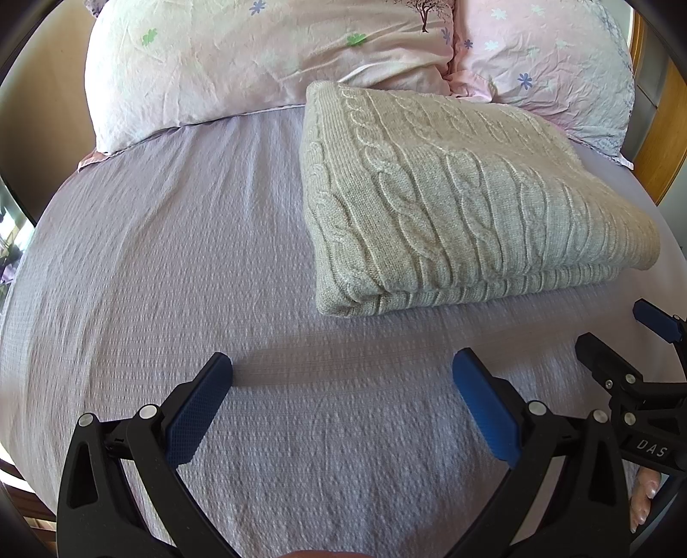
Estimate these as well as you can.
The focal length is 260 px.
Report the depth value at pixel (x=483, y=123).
about 13.0 cm

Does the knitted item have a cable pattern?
Yes, it does.

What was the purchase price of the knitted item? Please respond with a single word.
Indeterminable

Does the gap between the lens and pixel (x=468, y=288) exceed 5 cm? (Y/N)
Y

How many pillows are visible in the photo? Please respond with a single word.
Two

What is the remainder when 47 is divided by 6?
The remainder when 47 is divided by 6 is 5.

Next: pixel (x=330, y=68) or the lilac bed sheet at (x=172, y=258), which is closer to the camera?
the lilac bed sheet at (x=172, y=258)

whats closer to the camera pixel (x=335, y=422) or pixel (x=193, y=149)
pixel (x=335, y=422)

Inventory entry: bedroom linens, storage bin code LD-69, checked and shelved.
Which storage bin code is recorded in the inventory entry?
The recorded storage bin code is LD-69.

